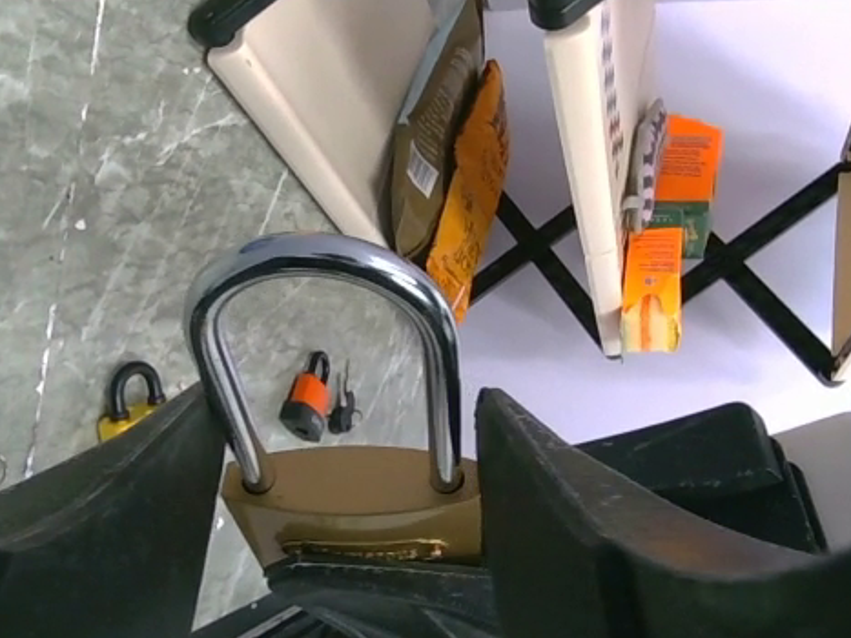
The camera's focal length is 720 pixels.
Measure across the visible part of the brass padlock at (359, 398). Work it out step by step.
Actual size ≈ 4.7 cm
Opposite edges: (223, 419), (459, 384)
Size in pixels = √((459 - 223)² + (419 - 384)²) = 239 px
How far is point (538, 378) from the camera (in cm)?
89.5
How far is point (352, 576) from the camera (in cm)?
16.8
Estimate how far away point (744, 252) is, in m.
0.735
